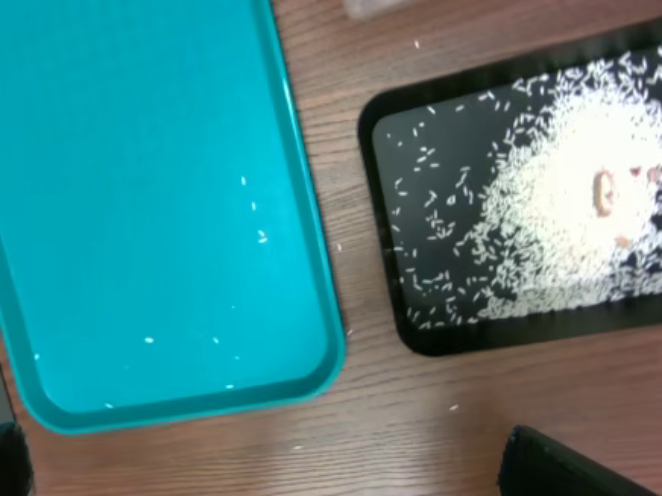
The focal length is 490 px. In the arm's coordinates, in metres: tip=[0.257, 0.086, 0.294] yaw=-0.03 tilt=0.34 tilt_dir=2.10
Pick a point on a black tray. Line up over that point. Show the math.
Black tray: pixel (407, 103)
Going straight down, the gripper lands at: (336, 263)
Offset right in the image ≈ 0.048 m
Offset up in the image ≈ 0.121 m
Image right, in the arm's axes = (cos(yaw), sin(yaw)) = (cos(-0.03), sin(-0.03)) = (1.000, -0.030)
Image up, in the arm's axes = (-sin(yaw), cos(yaw)) = (0.030, 1.000)
Move = offset right × image right + offset up × image up = 0.048 × (1.000, -0.030) + 0.121 × (0.030, 1.000) = (0.052, 0.120) m
New position = tip + move = (0.257, 0.086) + (0.052, 0.120) = (0.309, 0.206) m
Distance to move = √(0.052² + 0.120²) = 0.131 m
Lined up already (within 0.02 m)? 0.131 ≥ 0.02, so no
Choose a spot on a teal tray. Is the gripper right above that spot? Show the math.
Teal tray: pixel (117, 108)
Going straight down, the gripper lands at: (336, 263)
Offset right in the image ≈ -0.185 m
Offset up in the image ≈ 0.125 m
Image right, in the arm's axes = (cos(yaw), sin(yaw)) = (cos(-0.03), sin(-0.03)) = (1.000, -0.030)
Image up, in the arm's axes = (-sin(yaw), cos(yaw)) = (0.030, 1.000)
Move = offset right × image right + offset up × image up = -0.185 × (1.000, -0.030) + 0.125 × (0.030, 1.000) = (-0.181, 0.131) m
New position = tip + move = (0.257, 0.086) + (-0.181, 0.131) = (0.076, 0.217) m
Distance to move = √((-0.181)² + 0.131²) = 0.223 m
Lined up (within 0.02 m)? 0.223 ≥ 0.02, so no
